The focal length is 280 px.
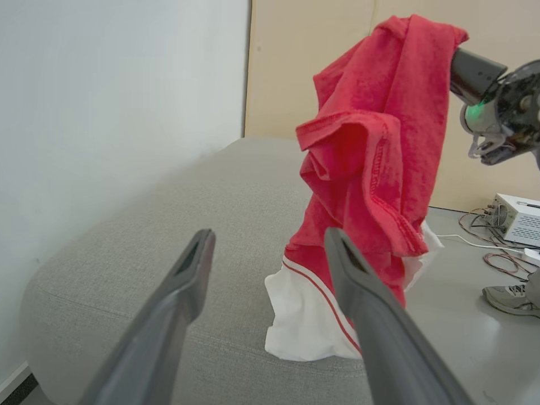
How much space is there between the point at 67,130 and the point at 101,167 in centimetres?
12.2

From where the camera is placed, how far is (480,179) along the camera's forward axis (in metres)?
1.484

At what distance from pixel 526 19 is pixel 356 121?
1605 millimetres

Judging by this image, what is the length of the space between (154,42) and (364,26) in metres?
0.917

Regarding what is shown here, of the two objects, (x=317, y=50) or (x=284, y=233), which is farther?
(x=317, y=50)

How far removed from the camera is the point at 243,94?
4.738 ft

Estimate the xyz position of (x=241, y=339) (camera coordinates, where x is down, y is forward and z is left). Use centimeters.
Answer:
(16.8, 32.7, 3.4)

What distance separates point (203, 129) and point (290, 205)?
660 millimetres

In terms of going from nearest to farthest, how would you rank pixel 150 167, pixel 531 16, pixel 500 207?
1. pixel 150 167
2. pixel 531 16
3. pixel 500 207

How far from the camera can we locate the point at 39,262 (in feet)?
1.702

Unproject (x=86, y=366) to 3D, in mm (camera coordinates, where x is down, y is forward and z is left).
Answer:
(222, 347, 249)

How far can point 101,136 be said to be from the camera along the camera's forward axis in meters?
0.624

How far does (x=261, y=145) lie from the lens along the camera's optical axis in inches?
40.61

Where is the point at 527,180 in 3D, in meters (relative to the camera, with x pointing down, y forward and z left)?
(-0.115, 1.425, -1.358)

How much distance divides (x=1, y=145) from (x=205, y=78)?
0.741 meters

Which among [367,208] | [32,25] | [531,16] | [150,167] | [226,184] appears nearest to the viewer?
[367,208]

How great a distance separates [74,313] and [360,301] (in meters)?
0.420

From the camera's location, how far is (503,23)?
1171 millimetres

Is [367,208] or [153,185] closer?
[367,208]

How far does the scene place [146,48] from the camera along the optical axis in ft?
2.342

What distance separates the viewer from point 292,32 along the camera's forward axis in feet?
4.160

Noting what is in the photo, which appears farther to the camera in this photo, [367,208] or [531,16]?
[531,16]

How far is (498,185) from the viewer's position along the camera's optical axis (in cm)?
147.2
